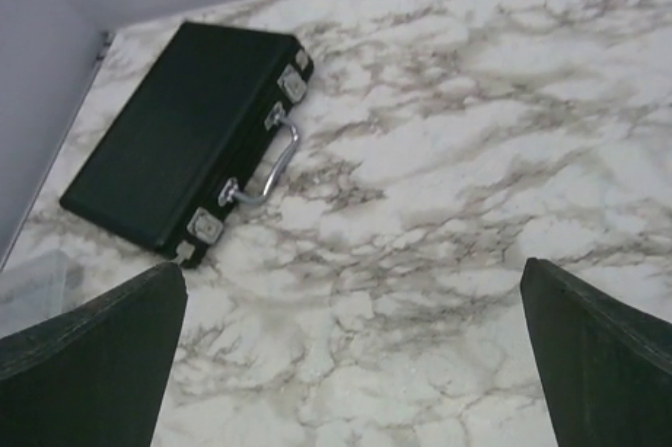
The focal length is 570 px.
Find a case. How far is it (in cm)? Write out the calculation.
Pixel: (162, 181)
Edge pixels: (132, 243), (277, 33)
Size in the image = √((277 − 132)² + (243 − 33)²) = 255 px
Actual size ≈ 29.3 cm
Distance from the camera = focal length × actual size ÷ size in the image = 570 × 29.3 ÷ 255 = 65.5 cm
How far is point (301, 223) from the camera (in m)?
0.617
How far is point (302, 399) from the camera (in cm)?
52.2
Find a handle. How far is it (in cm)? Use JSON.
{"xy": [231, 192], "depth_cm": 63.9}
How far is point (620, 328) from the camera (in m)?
0.095
